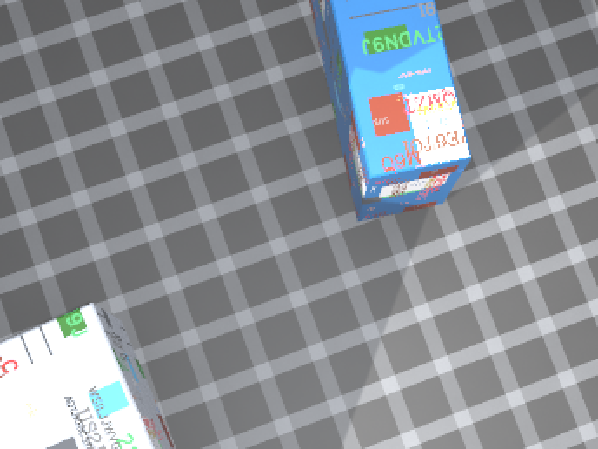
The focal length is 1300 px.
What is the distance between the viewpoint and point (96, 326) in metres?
0.465

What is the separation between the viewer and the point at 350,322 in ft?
1.785

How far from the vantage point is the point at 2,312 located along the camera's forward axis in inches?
21.45

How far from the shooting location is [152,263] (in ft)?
1.798

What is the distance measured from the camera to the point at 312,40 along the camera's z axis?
22.18 inches

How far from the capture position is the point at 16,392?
46.2cm

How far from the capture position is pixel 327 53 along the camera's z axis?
1.724 ft

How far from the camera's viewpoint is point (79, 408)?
0.461 meters
